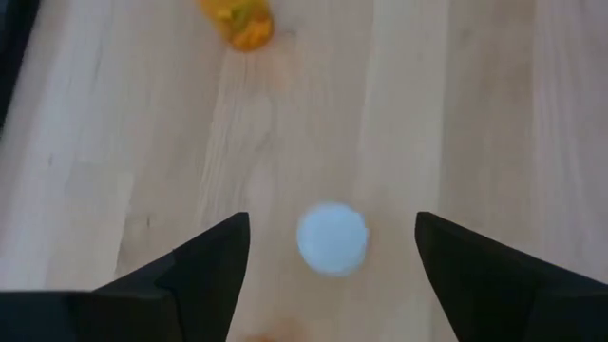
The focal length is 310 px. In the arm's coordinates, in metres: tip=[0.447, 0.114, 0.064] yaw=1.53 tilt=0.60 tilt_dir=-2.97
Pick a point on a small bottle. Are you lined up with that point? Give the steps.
Small bottle: pixel (241, 17)
Going straight down, the gripper lands at: (335, 227)
Error right in the image ≈ -0.052 m
Error up in the image ≈ 0.120 m
Image right, in the arm's axes = (cos(yaw), sin(yaw)) = (cos(1.53), sin(1.53)) = (0.041, 0.999)
Image up, in the arm's axes = (-sin(yaw), cos(yaw)) = (-0.999, 0.041)
Move = error right · image right + error up · image up = -0.052 · (0.041, 0.999) + 0.120 · (-0.999, 0.041) = (-0.122, -0.047) m
New position = tip + move = (0.447, 0.114) + (-0.122, -0.047) = (0.325, 0.067) m
Distance to move = √((-0.122)² + (-0.047)²) = 0.131 m
Lined up (within 0.02 m)? 0.131 ≥ 0.02, so no
